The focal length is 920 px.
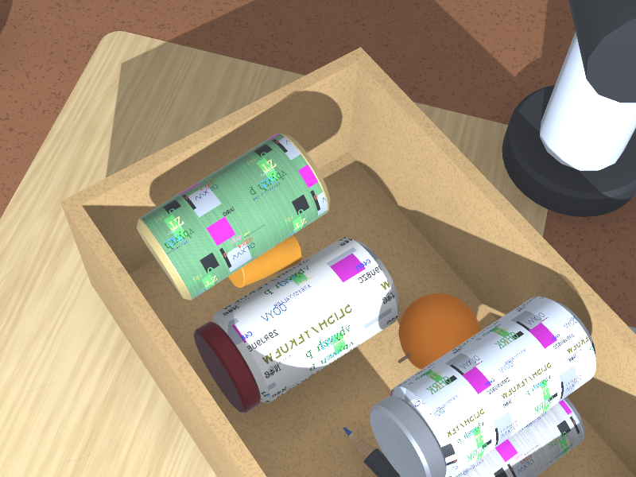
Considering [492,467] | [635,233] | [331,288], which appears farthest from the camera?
[635,233]

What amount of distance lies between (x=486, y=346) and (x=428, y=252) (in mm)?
199

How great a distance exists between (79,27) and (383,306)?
433 mm

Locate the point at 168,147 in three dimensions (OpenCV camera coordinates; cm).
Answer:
(-10.8, -6.6, 66.4)

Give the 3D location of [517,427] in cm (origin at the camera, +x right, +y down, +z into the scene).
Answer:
(12.2, 11.6, 56.5)

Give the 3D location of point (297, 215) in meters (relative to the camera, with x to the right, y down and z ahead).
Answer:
(-0.014, -0.015, 0.625)

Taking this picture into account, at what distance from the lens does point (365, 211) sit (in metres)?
0.78

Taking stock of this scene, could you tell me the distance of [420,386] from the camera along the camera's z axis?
0.55 m

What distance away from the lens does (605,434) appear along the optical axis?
2.214 ft

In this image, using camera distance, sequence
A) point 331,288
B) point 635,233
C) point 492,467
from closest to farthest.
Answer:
point 492,467 → point 331,288 → point 635,233

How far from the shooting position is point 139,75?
854mm

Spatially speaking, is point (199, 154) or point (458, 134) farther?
point (458, 134)

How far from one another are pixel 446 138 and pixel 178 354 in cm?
25.3

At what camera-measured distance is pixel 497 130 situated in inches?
32.84

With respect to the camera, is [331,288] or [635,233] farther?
[635,233]

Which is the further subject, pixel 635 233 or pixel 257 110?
pixel 635 233

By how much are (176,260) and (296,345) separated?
107 mm

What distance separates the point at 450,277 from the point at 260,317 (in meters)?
0.18

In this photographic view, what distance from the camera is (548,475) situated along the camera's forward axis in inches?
26.26

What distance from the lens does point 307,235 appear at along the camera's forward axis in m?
0.77

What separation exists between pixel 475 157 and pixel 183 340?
12.04 inches

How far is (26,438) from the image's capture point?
26.43 inches

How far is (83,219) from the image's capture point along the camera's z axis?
63.0 cm
